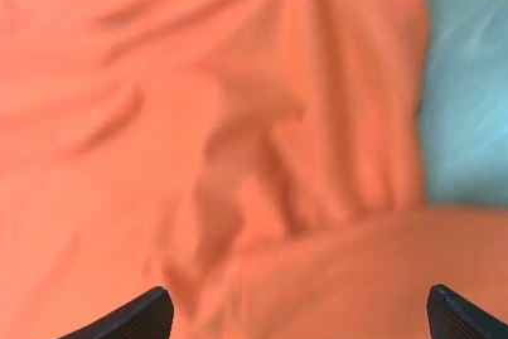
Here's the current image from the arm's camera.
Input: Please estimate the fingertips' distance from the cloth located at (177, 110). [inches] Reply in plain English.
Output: I'd put it at 6.7 inches.
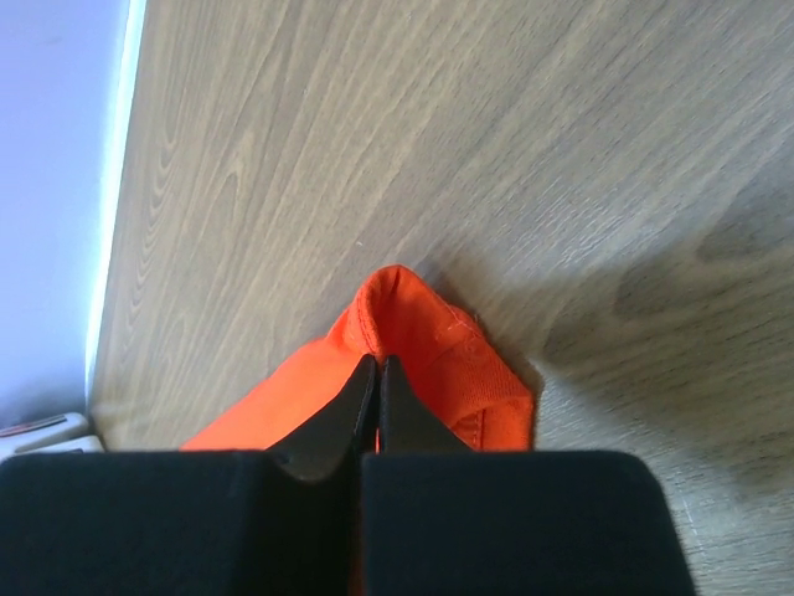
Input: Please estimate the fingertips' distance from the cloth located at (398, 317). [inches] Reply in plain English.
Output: I'd put it at 0.8 inches.
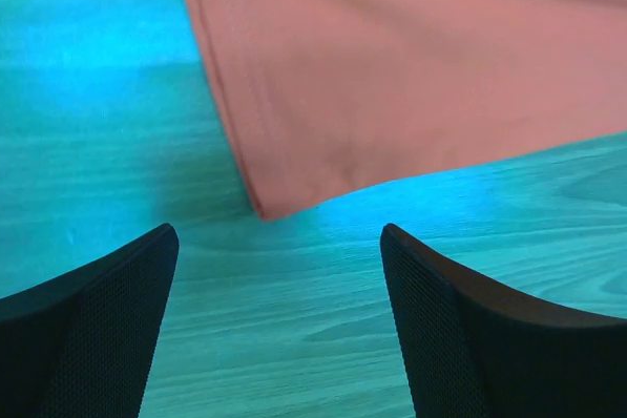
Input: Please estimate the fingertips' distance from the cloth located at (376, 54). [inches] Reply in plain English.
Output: I'd put it at 4.0 inches.
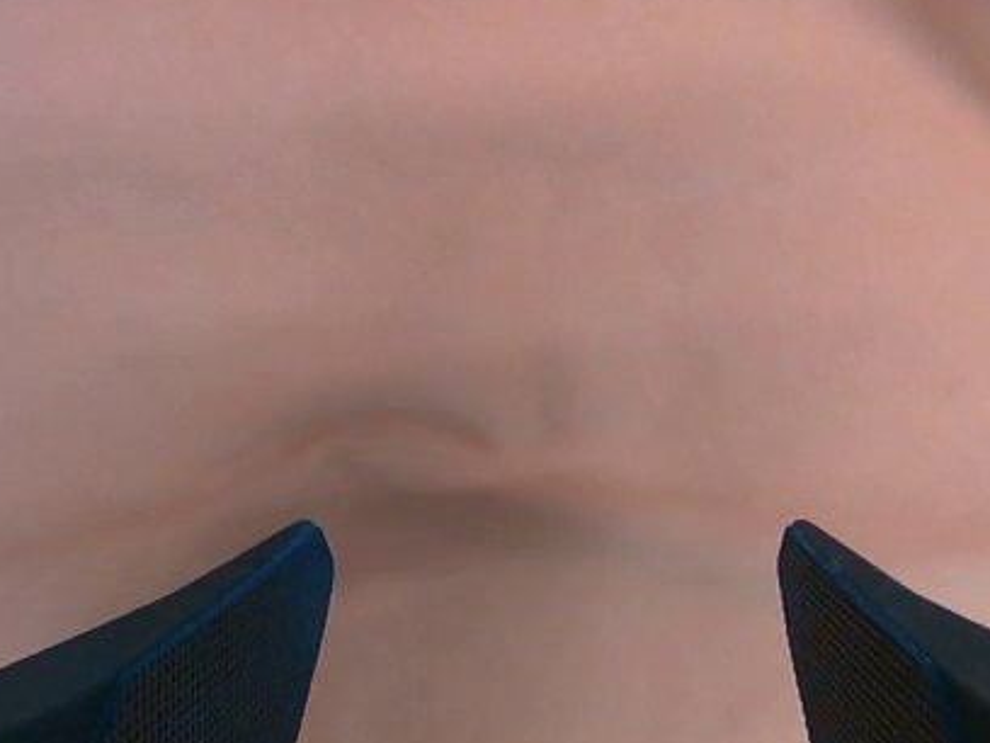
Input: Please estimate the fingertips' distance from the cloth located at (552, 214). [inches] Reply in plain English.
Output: I'd put it at 2.6 inches.
